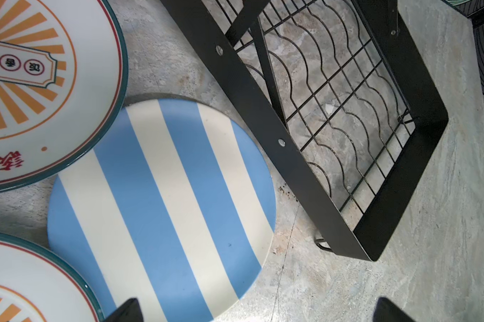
The alignment correction needed for the dish rack at (x=250, y=95) in the tool frame is 0cm to the left and 5cm up.
The dish rack at (x=250, y=95) lies ahead of the gripper tips, along the gripper axis, by 16cm.
